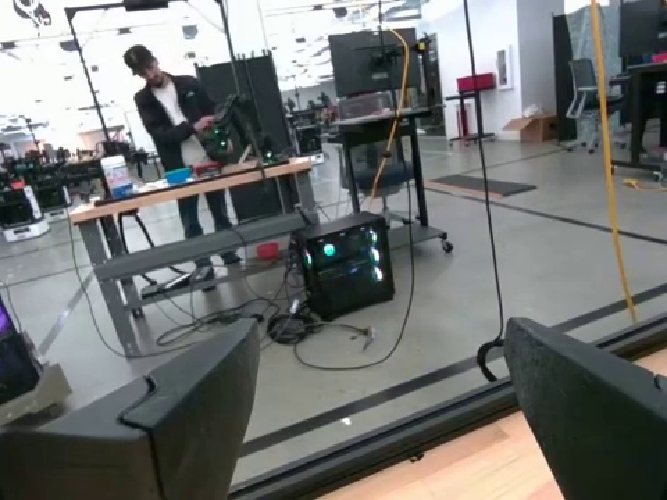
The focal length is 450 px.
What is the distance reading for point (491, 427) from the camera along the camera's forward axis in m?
0.345

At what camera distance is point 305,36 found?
379.4cm

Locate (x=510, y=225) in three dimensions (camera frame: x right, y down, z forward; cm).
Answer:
(110.4, -15.2, 278.5)

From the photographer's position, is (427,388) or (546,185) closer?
(427,388)

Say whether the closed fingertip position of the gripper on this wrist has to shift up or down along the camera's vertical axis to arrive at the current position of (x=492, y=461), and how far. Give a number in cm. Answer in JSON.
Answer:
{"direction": "down", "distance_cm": 13.0}

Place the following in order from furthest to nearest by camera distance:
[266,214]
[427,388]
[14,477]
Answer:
1. [266,214]
2. [427,388]
3. [14,477]

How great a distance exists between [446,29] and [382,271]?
324.0 centimetres

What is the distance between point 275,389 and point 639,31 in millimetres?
3148

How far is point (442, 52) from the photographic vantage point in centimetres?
442.2

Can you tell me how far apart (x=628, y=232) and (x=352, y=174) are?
1522 millimetres

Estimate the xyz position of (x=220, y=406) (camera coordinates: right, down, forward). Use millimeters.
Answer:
(-20, 28, 81)

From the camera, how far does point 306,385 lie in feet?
5.482

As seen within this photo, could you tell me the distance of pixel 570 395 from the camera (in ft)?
0.261

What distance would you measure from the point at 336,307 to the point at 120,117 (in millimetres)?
2648

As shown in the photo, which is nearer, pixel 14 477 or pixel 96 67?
pixel 14 477

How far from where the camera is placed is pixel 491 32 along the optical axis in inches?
179.99

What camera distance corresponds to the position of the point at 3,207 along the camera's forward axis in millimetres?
4020

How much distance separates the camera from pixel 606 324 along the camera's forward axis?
65.34 inches

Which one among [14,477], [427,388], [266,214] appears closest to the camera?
[14,477]

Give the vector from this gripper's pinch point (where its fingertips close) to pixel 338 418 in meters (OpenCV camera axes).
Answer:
(0.005, 0.533, 1.358)

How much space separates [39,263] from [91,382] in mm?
2160

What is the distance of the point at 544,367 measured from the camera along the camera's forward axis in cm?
8.8

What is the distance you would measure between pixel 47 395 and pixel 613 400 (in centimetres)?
212.0

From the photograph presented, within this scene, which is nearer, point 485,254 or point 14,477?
point 14,477

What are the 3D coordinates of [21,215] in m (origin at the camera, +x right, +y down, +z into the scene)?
(-2.813, -0.307, 4.057)

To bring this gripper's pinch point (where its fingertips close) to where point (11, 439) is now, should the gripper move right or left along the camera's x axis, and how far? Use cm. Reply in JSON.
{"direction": "left", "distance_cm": 3.9}

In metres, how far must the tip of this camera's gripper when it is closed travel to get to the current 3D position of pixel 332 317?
2.061
